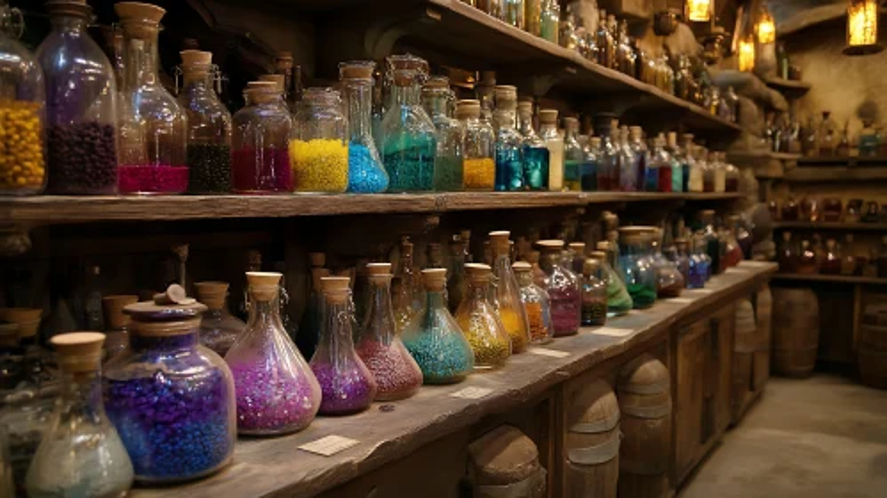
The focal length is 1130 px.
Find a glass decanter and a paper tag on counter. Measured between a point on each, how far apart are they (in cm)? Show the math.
Glass decanter: pixel (271, 369), depth ≈ 132.0 cm
Paper tag on counter: pixel (329, 445), depth ≈ 130.2 cm
Gap in the image plane ≈ 11.1 cm
Depth gap = 132.0 - 130.2 = 1.8 cm
Straight-line distance = √(gap in the image plane² + depth gap²) = √(11.1² + 1.8²) = 11.2 cm
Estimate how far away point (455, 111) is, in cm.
173.9
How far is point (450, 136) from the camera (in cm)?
167.7
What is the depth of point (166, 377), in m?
1.163
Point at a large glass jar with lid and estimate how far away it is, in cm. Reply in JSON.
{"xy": [171, 397], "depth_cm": 115.8}
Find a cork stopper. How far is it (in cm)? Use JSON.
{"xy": [79, 351], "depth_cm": 109.0}
